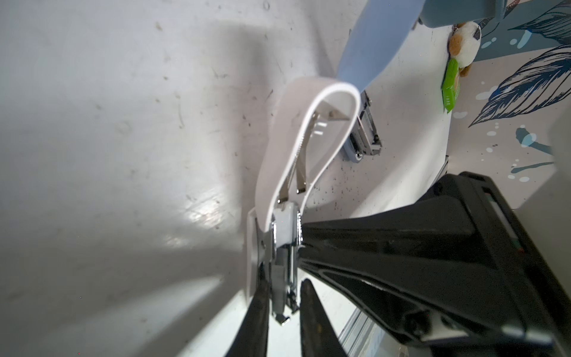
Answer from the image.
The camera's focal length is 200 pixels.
[request] Along the approach axis only, how far from the fingertips to the blue stapler @ (367,62), in cm?
[reply] 2.9
[request] Along the gripper's forward direction, how far do the fingertips have left to the chrome magazine @ (282,271), in cm?
[reply] 0.6
[request] Does reaching the blue stapler @ (367,62) mean moving the hand left or right?
[reply] right
[request] What is the vertical displacement of the chrome magazine @ (282,271) from the gripper axis in the gripper's frame, in cm? Use signs: + is up.
[reply] 0.5
